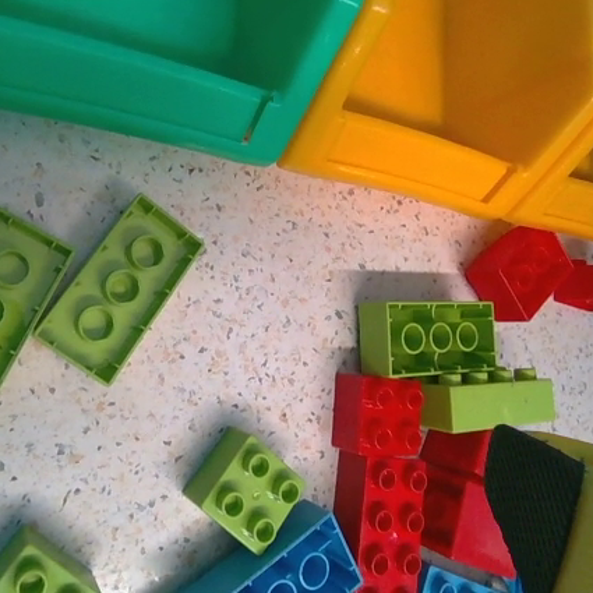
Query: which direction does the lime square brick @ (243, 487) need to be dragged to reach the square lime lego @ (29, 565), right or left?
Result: left
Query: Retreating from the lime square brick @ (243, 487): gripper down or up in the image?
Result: up
